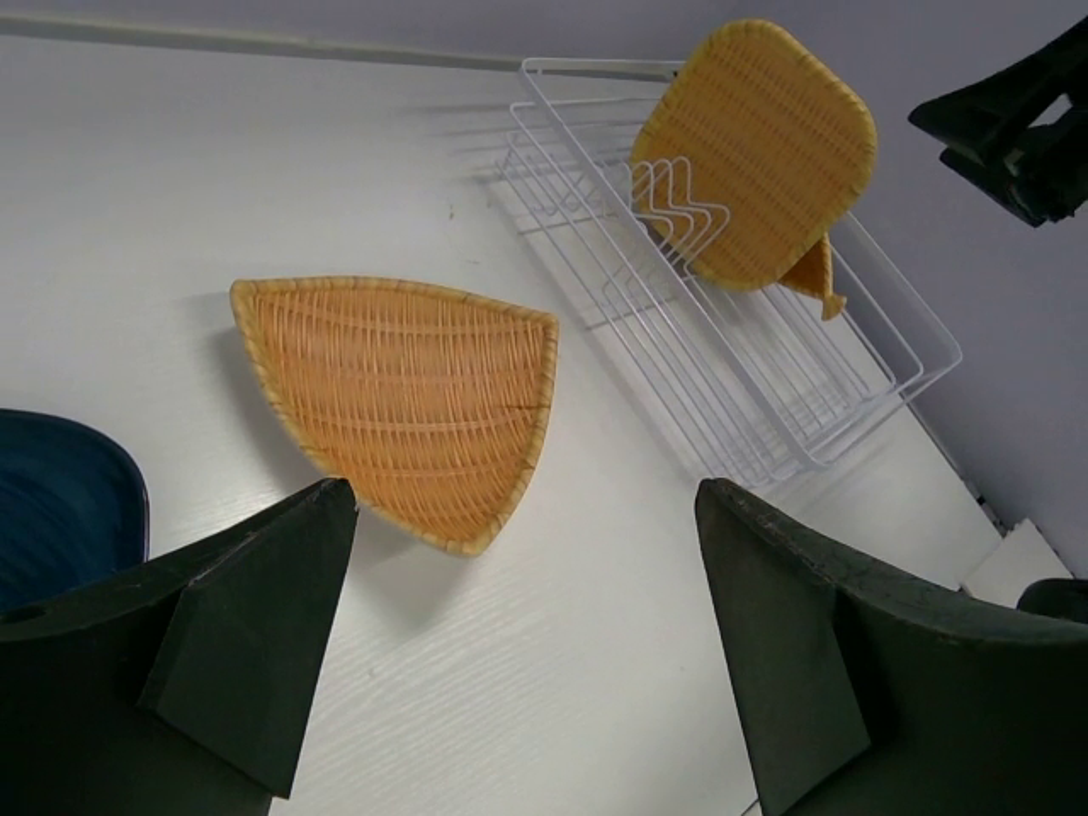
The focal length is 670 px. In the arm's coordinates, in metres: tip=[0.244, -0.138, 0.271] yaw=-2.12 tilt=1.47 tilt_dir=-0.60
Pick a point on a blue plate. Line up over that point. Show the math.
Blue plate: pixel (73, 493)
Where the gripper would land: (321, 693)
Gap right in the image: about -0.136 m
Gap up in the image: about 0.079 m
Image right, in the arm's axes = (cos(yaw), sin(yaw)) = (cos(-2.12), sin(-2.12)) = (-0.522, -0.853)
Image up, in the arm's axes = (-sin(yaw), cos(yaw)) = (0.853, -0.522)
Move = gap right * image right + gap up * image up = -0.136 * (-0.522, -0.853) + 0.079 * (0.853, -0.522) = (0.138, 0.075) m
New position = tip + move = (0.244, -0.138) + (0.138, 0.075) = (0.382, -0.063) m
Length of the move = sqrt(0.138^2 + 0.075^2) = 0.157 m
Lined up to begin with (within 0.02 m)? 0.157 >= 0.02, so no
